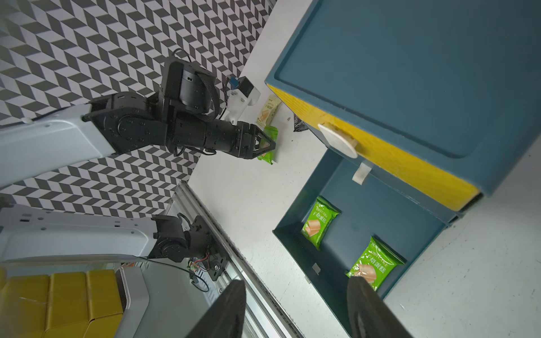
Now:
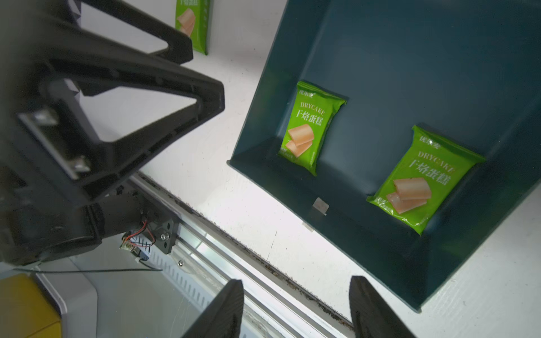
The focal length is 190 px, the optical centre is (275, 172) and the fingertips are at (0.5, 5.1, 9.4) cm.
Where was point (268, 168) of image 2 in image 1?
[292, 238]
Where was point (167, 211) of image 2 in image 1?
[224, 250]
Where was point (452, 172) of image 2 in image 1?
[386, 266]
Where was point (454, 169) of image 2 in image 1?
[387, 265]
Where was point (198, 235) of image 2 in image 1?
[237, 270]
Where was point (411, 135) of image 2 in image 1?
[369, 240]
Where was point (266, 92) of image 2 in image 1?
[301, 197]
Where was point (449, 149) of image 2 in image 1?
[385, 253]
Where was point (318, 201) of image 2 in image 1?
[315, 265]
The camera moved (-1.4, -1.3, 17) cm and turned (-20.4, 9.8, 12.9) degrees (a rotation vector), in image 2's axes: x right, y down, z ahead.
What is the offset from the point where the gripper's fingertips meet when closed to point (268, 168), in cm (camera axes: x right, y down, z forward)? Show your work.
In image 1: (292, 238)
Lens distortion: small
Without the rotation = (292, 238) rotated by (20.4, -9.8, -12.9) degrees = (265, 167)
Disparity in x = 265 − 268 = -3 px, too small to triangulate
Estimated depth ≈ 20.4 cm
Right of the camera = (x − centre x) × depth ÷ focal length = (268 − 275) × 20.4 ÷ 190 = -0.8 cm
Down from the camera = (y − centre y) × depth ÷ focal length = (168 − 172) × 20.4 ÷ 190 = -0.4 cm
Offset = (right, down, depth) − fingertips = (-0.8, -0.4, 20.4) − (0.5, 5.1, 9.4) = (-1.3, -5.5, 11.0) cm
Would the fingertips close on that exact spot? no
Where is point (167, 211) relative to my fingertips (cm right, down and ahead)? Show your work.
In image 1: (224, 250)
Lens distortion: small, but non-square pixels can throw off triangulation
Estimated depth ≈ 28.9 cm
Right of the camera ≈ -16.5 cm
Down from the camera ≈ 5.5 cm
Offset = (right, down, depth) − fingertips = (-16.5, 5.5, 28.9) − (0.5, 5.1, 9.4) = (-17.0, 0.4, 19.5) cm
Would the fingertips close on that exact spot? no
